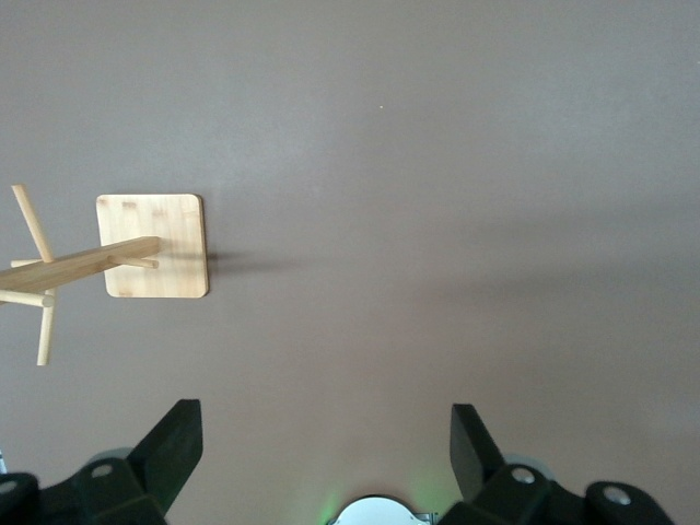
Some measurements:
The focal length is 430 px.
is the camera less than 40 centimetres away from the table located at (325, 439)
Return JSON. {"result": false}
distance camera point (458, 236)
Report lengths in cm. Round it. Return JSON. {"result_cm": 63}
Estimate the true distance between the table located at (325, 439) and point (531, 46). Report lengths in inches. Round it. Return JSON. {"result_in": 26}
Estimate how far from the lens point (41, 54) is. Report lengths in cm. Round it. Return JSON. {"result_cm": 61}
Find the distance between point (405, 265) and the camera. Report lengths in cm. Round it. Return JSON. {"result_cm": 64}
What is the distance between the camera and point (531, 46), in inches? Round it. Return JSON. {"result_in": 23}
